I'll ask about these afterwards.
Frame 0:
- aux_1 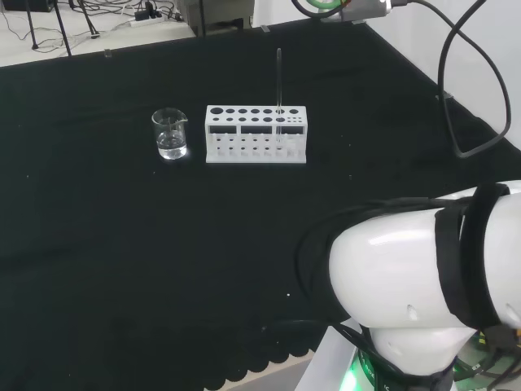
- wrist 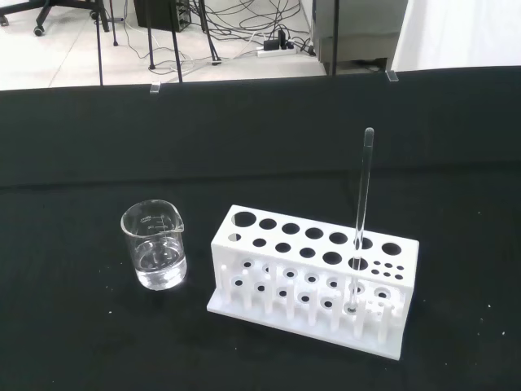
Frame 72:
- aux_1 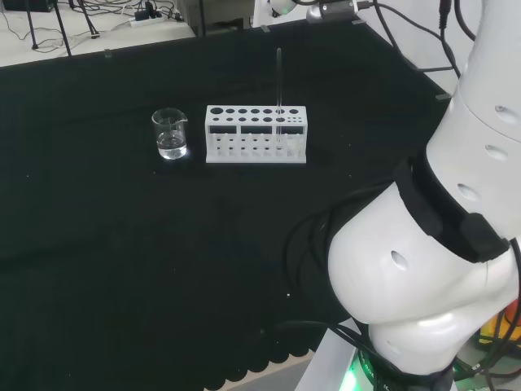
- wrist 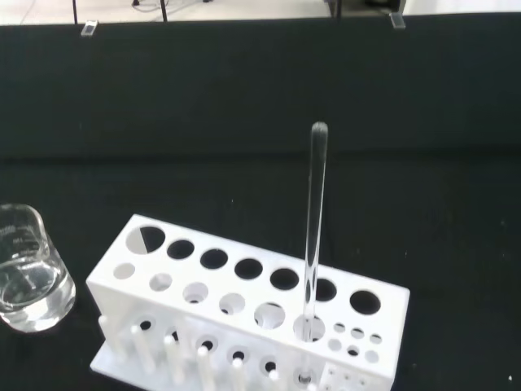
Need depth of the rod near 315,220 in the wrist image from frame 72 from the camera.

Approx. 0.28m

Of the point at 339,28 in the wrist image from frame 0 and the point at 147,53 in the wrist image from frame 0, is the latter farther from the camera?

Yes

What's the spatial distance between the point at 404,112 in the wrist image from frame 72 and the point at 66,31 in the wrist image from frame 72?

Approx. 0.54m

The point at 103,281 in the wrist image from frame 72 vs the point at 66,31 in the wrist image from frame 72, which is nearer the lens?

The point at 103,281 in the wrist image from frame 72

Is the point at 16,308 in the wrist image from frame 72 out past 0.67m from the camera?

No

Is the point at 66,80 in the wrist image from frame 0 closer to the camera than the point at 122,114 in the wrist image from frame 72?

No

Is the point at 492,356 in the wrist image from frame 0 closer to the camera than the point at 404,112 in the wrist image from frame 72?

Yes

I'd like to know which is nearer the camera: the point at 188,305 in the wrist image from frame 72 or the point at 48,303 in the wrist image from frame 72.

The point at 188,305 in the wrist image from frame 72

